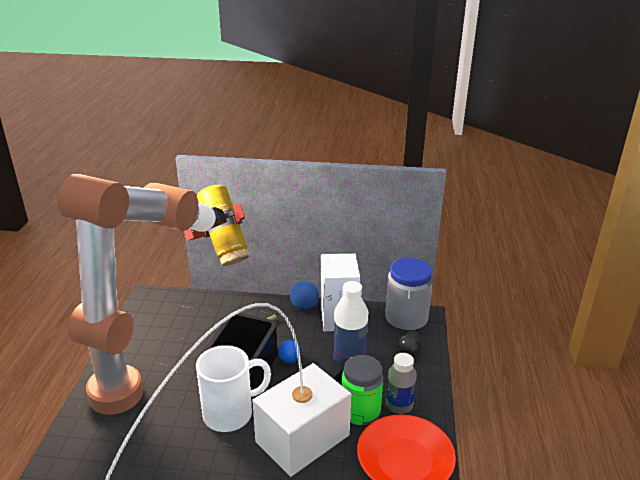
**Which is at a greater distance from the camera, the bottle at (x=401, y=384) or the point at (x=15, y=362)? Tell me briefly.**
Looks like the point at (x=15, y=362).

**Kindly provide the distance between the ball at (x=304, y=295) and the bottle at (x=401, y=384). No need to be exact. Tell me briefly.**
roughly 1 foot

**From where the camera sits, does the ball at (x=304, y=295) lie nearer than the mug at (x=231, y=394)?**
No

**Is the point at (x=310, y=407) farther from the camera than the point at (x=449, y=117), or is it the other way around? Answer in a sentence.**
It's the point at (x=449, y=117).

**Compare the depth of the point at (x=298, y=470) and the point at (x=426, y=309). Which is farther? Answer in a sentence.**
That's the point at (x=426, y=309).

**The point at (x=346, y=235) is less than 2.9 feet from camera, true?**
No

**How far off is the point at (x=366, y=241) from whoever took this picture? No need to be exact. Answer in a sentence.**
It's roughly 5 feet from the lens.

